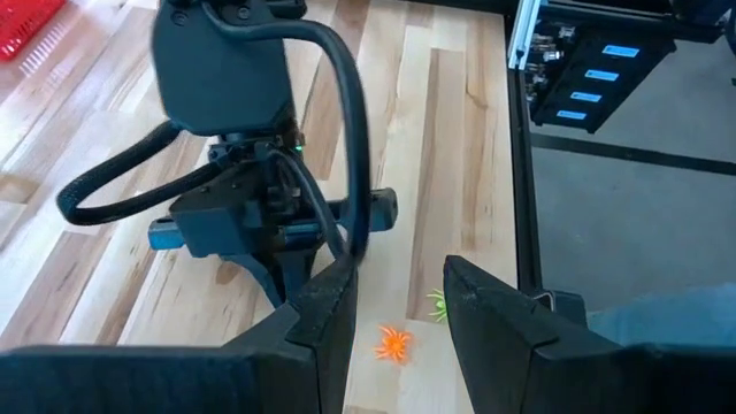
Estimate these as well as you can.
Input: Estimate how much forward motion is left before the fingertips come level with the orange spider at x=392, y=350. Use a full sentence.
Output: To be level with the orange spider at x=392, y=350, the gripper must still advance 14.2 cm.
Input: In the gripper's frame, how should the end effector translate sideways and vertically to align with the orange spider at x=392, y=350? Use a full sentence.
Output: The in-plane displacement from the gripper axis to the orange spider at x=392, y=350 amounts to 0.7 cm to the right and 14.9 cm down.
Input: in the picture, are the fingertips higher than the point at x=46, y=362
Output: Yes.
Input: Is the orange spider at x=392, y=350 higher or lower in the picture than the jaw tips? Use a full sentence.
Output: The orange spider at x=392, y=350 is lower in the picture.
